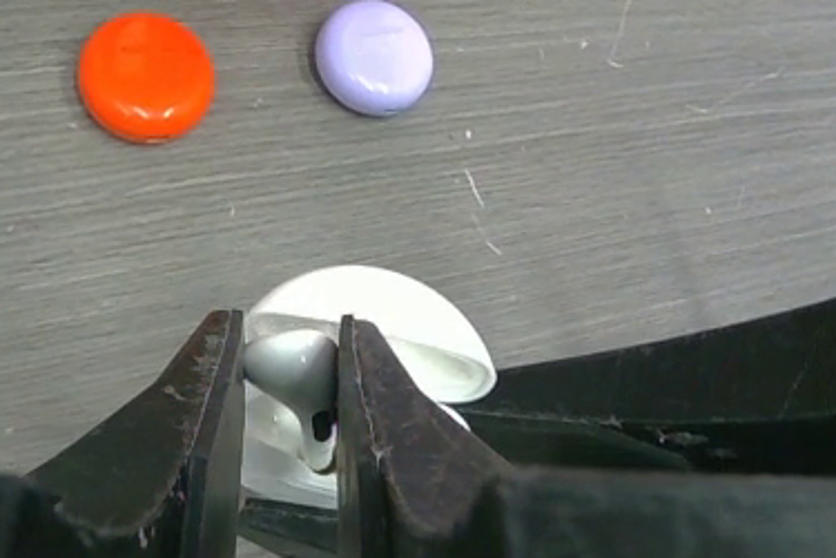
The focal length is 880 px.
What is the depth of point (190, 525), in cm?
7.4
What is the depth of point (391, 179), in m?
0.353
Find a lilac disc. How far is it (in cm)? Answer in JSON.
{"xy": [371, 47], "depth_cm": 34.6}
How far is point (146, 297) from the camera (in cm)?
30.6
